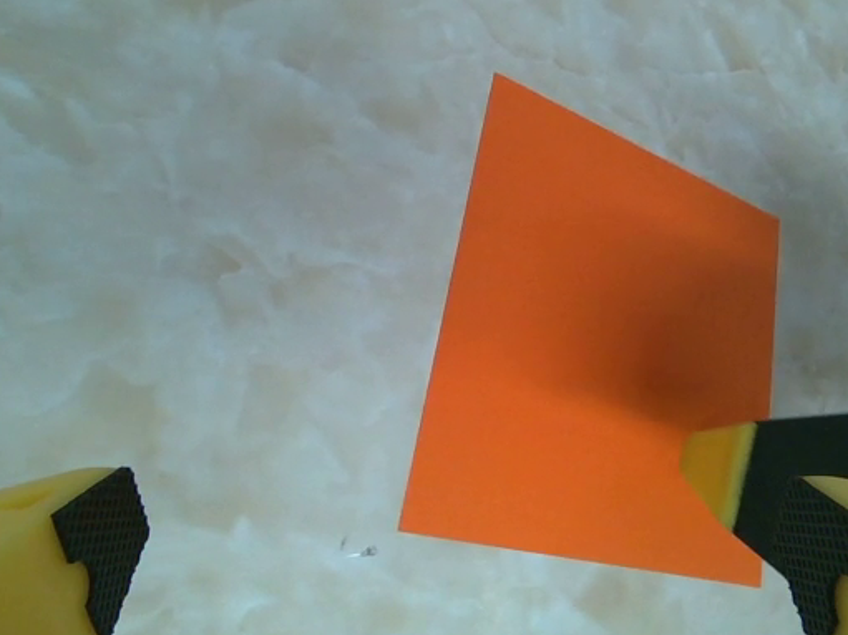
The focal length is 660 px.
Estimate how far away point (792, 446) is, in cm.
20.2
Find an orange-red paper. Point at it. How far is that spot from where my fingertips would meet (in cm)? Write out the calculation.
Where the fingertips would meet: pixel (460, 505), depth ≈ 9.4 cm
Orange-red paper: pixel (611, 304), depth ≈ 29.3 cm
Ahead = object depth − fingertip depth = 29.3 − 9.4 = 19.9 cm
Right of the fingertips ≈ 6.9 cm
Down from the fingertips ≈ -1.8 cm
Straight-line distance = √(ahead² + right² + down²) = √(19.9² + 6.9² + (-1.8)²) = 21.1 cm
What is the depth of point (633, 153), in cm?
31.6
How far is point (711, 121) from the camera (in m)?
0.348
